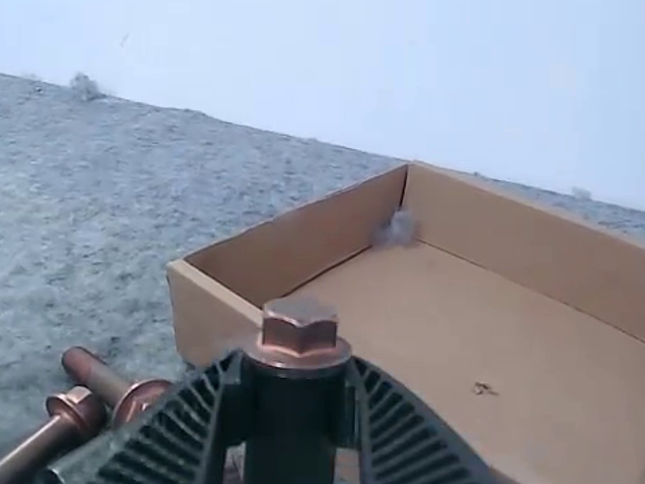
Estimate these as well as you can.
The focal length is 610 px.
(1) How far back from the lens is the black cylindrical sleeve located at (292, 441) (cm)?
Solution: The depth is 11.8 cm.
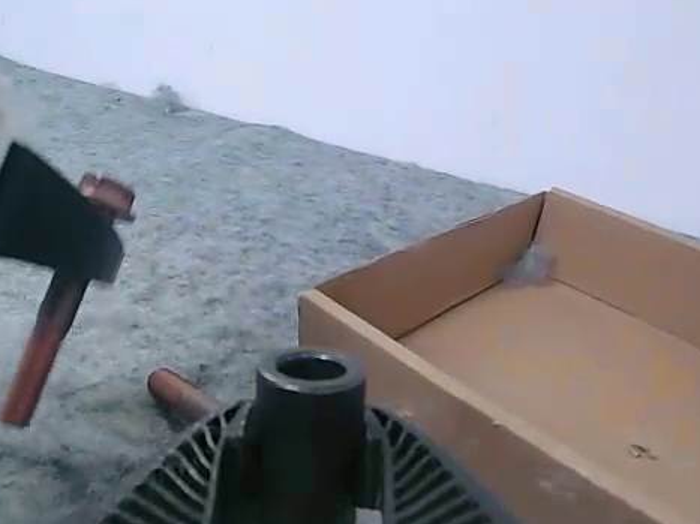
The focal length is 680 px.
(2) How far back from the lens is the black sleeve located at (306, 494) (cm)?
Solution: The depth is 11.4 cm.
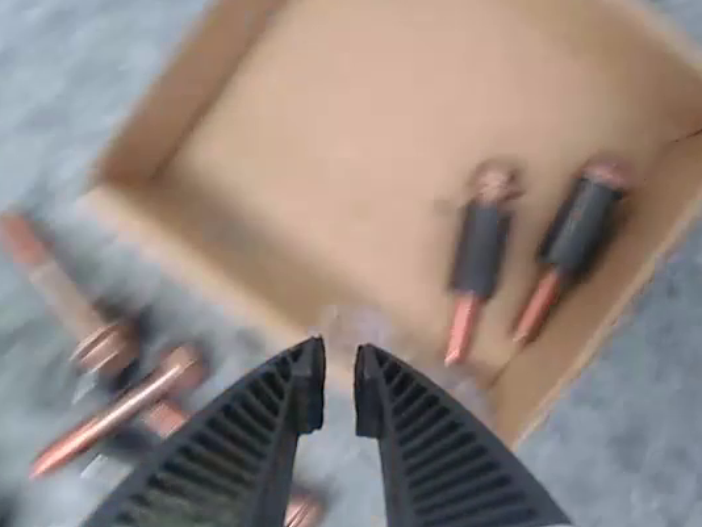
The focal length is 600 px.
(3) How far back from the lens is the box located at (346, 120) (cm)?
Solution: The depth is 24.4 cm.
